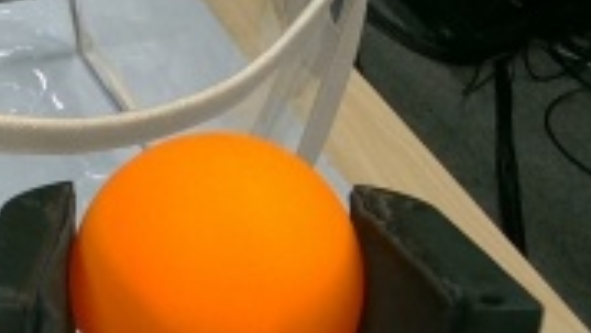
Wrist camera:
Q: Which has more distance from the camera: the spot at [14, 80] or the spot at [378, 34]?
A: The spot at [378, 34]
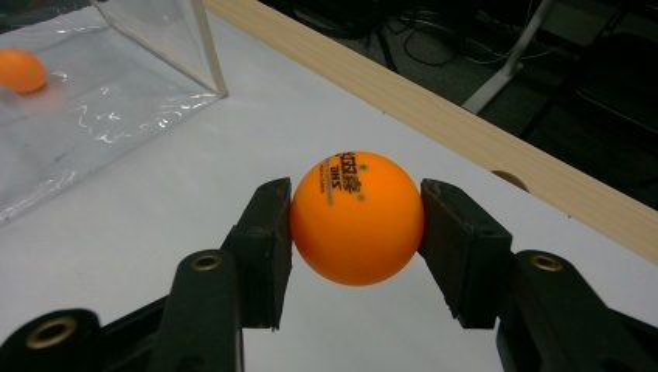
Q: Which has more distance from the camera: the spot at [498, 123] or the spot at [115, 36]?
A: The spot at [498, 123]
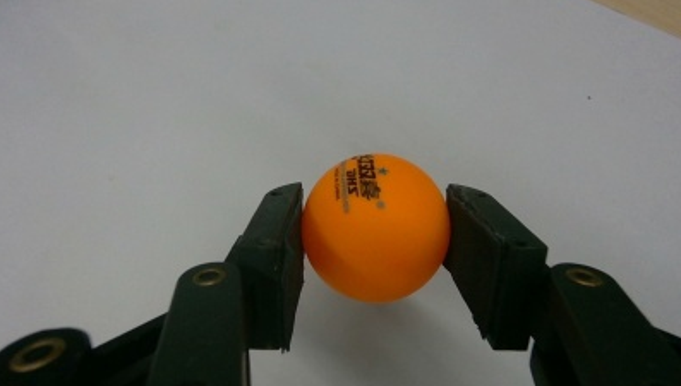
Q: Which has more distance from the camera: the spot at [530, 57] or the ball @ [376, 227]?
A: The spot at [530, 57]
